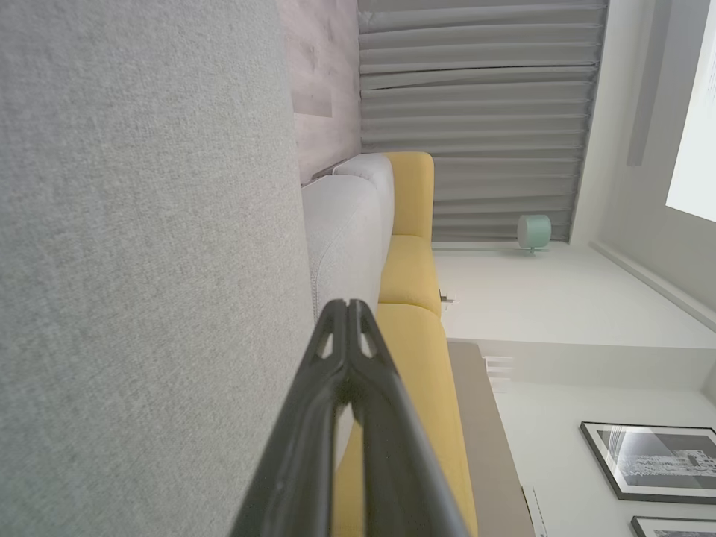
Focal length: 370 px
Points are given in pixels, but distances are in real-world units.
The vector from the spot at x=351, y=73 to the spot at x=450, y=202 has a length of 1.463m.
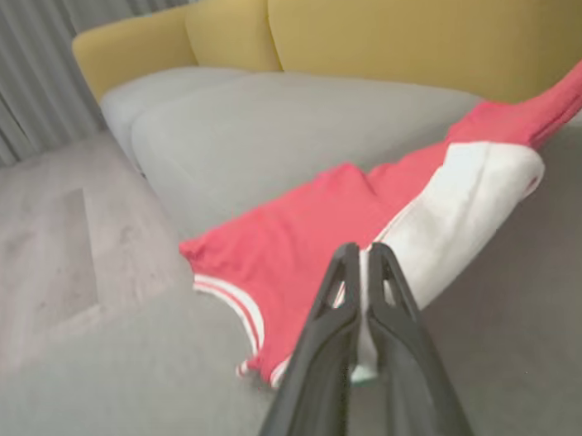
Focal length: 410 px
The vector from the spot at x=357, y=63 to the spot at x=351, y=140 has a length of 0.569m.
